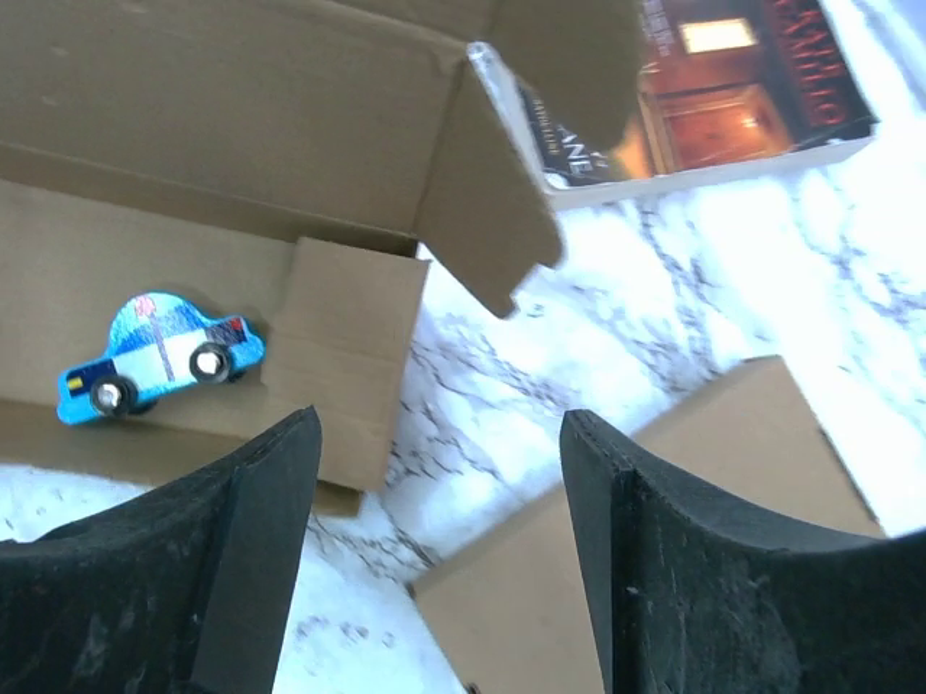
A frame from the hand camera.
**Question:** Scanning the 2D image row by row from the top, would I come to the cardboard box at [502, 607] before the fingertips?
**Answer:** No.

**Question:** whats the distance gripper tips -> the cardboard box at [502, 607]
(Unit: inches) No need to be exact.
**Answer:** Straight-line range from the fingertips to the cardboard box at [502, 607]: 5in.

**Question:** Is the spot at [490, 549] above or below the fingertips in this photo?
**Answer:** In the photo, the spot at [490, 549] is below the fingertips.

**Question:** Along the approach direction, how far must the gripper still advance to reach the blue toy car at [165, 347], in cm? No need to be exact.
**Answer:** Only counting the approach direction, the blue toy car at [165, 347] is forward of the fingertip plane by 6cm.

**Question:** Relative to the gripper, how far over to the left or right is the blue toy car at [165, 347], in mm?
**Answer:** To be in line with the blue toy car at [165, 347], the fingertips should slide 111mm left.

